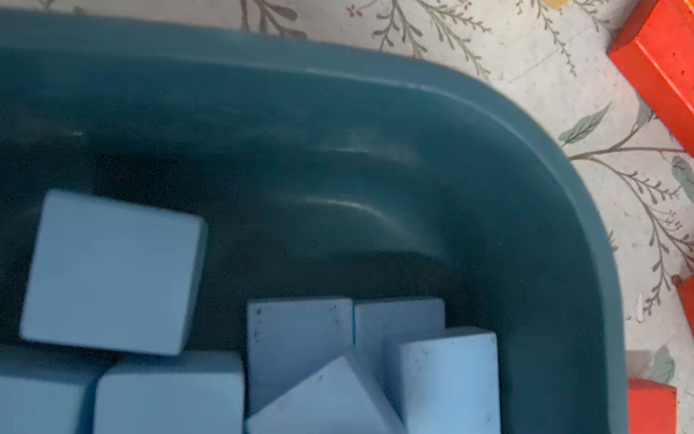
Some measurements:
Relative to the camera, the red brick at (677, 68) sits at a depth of 0.159 m.
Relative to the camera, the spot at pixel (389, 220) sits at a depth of 0.147 m.
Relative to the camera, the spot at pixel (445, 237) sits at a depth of 0.144 m.
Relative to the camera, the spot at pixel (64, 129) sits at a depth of 0.107 m.
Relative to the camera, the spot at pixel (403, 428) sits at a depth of 0.110 m.
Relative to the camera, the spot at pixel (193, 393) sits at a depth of 0.100 m.
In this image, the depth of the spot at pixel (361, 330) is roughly 0.124 m.
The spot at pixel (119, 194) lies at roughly 0.132 m from the camera.
